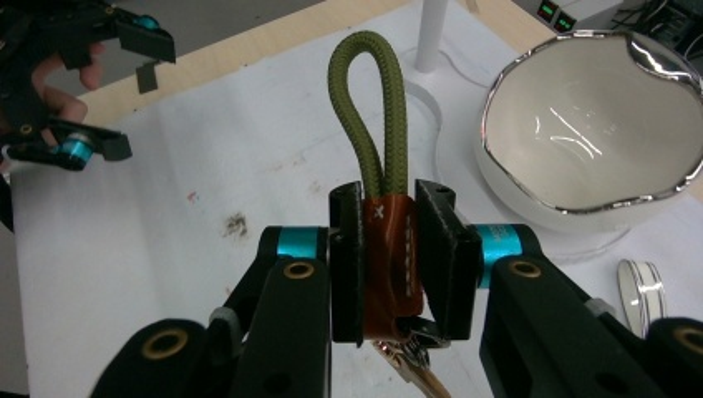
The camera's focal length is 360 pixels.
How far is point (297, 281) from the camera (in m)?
0.06
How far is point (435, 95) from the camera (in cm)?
34.1
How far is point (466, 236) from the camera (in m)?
0.07
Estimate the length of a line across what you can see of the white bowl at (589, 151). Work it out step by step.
True size: about 13.2 cm
Opposite edges: (588, 32), (588, 231)
Apparent size = 231 - 32 = 199 px
